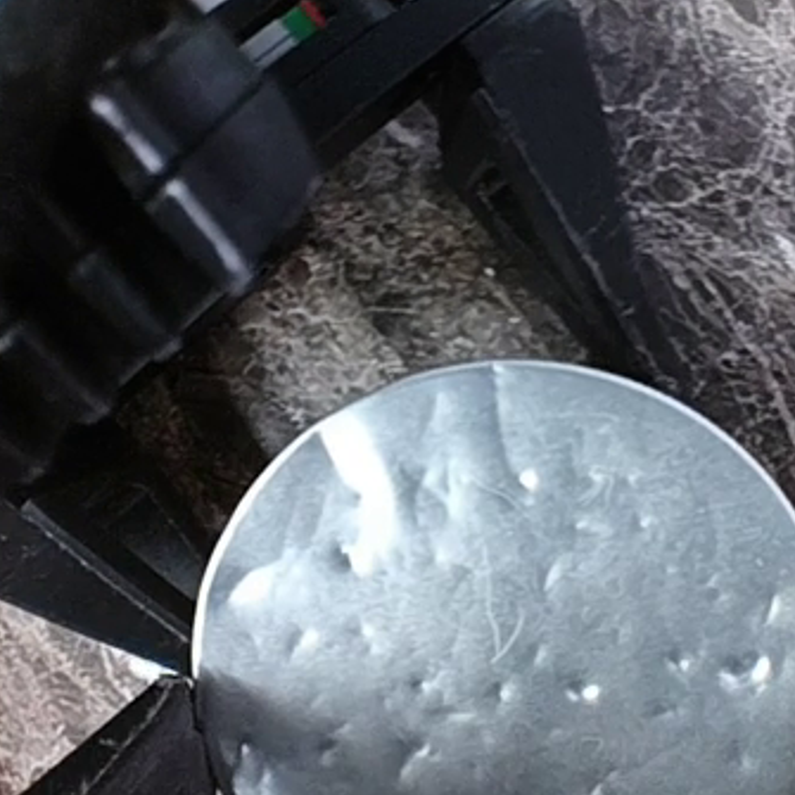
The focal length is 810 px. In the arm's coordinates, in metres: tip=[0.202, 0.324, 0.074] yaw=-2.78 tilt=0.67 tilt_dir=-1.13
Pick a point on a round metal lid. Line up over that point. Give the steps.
Round metal lid: at (516, 618)
Where the gripper would land: (514, 730)
Error right in the picture: about 0.000 m
Error up in the picture: about 0.015 m
Picture right, in the arm's axes = (cos(yaw), sin(yaw)) = (cos(-2.78), sin(-2.78)) = (-0.935, -0.354)
Picture up, in the arm's axes = (-sin(yaw), cos(yaw)) = (0.354, -0.935)
Move = error right * picture right + error up * picture up = 0.000 * (-0.935, -0.354) + 0.015 * (0.354, -0.935) = (0.005, -0.014) m
Target = tip + move = (0.202, 0.324) + (0.005, -0.014) = (0.207, 0.310) m
Length of the move = sqrt(0.005^2 + (-0.014)^2) = 0.015 m
Lined up before moving (within 0.02 m)? 0.015 < 0.02, so yes
